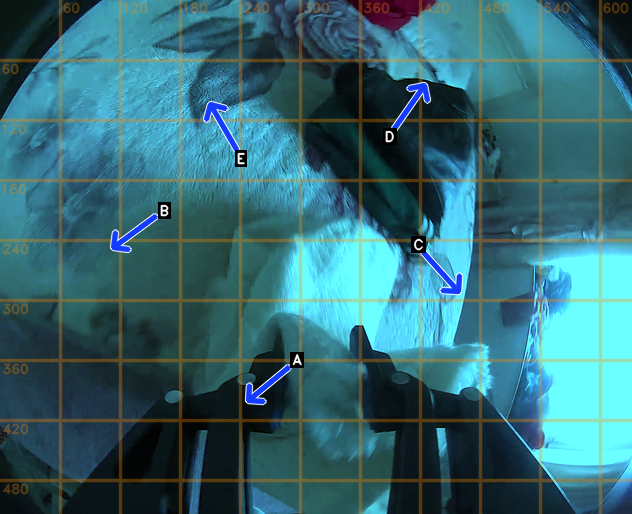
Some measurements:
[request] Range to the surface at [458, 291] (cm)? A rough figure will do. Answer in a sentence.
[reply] It's about 60 centimetres away.
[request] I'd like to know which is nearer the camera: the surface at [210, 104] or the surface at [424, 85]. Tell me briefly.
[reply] The surface at [210, 104].
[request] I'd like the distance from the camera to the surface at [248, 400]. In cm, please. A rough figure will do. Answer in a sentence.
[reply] I'd say 7 centimetres.
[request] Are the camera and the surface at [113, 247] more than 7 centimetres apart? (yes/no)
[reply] Yes.
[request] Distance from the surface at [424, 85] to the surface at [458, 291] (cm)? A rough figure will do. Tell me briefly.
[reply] roughly 54 centimetres
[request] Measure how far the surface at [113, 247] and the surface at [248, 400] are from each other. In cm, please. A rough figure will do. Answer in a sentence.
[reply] I'd say 19 centimetres.
